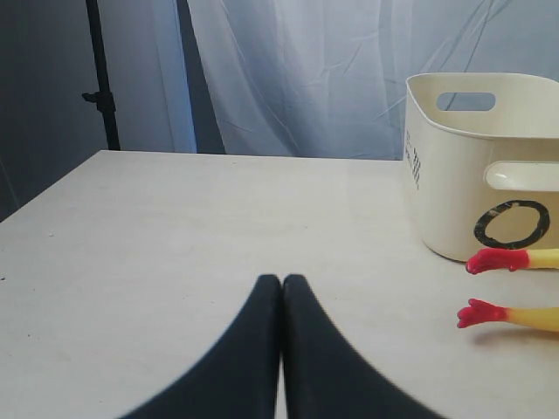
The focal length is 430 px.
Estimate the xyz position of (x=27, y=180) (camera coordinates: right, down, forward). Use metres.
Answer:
(-0.687, -0.027, 1.190)

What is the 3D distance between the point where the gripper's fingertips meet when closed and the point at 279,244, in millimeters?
365

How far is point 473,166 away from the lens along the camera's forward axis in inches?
15.25

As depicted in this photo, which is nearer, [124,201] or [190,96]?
[124,201]

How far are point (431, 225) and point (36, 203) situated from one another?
0.51 m

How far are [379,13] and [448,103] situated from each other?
0.656ft

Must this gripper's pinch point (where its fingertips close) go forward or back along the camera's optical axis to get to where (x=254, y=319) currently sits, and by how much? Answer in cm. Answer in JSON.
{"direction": "back", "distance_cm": 3.0}

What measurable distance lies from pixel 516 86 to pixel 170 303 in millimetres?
505

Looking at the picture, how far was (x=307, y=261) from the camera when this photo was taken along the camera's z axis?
1.492 ft

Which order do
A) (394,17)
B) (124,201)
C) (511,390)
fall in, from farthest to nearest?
(394,17) → (124,201) → (511,390)

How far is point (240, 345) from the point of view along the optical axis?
8.0cm

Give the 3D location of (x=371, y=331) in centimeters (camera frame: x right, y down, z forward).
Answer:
(8.0, 12.0, 36.8)

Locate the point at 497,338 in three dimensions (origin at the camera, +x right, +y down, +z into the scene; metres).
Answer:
(0.181, 0.122, 0.358)

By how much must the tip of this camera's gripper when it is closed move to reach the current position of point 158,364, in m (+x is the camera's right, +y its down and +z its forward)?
(-0.097, 0.107, 0.225)

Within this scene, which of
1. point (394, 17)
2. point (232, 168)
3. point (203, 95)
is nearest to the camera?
point (232, 168)

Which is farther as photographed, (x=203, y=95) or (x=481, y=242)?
(x=203, y=95)

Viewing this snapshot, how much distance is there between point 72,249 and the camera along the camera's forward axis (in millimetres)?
487

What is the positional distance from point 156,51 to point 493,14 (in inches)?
28.77

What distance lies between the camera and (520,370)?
329mm

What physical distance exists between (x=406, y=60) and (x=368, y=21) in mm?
96

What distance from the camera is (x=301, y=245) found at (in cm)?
48.0

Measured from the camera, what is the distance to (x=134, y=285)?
1.405 ft

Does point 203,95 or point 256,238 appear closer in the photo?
point 256,238

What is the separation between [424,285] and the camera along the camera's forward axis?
0.42 meters

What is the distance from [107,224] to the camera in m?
0.53

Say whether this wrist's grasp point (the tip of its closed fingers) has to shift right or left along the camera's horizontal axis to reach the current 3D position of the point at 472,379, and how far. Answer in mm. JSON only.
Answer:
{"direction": "right", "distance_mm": 143}

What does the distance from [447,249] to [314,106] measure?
0.48 m
